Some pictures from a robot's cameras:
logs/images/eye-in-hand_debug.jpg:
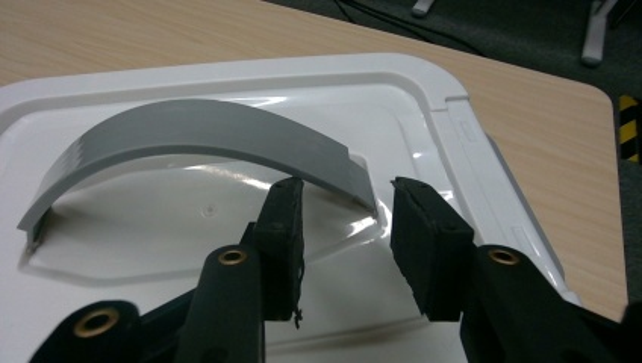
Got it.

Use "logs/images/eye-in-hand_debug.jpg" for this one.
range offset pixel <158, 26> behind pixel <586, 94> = 6 centimeters.
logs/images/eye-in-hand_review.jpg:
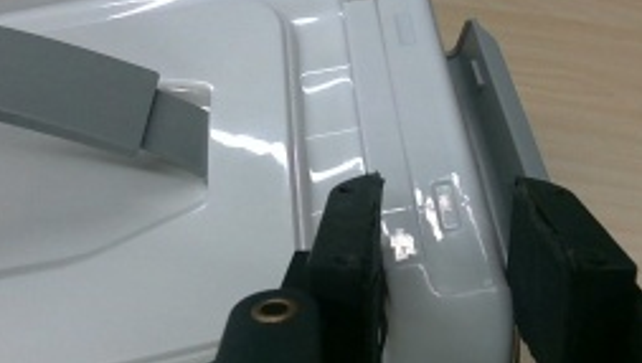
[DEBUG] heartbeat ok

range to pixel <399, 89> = 16 centimeters.
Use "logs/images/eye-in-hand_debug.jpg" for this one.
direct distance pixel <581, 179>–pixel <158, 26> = 50 centimeters.
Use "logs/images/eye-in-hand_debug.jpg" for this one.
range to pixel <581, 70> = 136 centimeters.
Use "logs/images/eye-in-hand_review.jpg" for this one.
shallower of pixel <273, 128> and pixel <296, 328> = Pixel <296, 328>.
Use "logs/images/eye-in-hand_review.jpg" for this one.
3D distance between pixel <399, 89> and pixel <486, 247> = 6 centimeters.
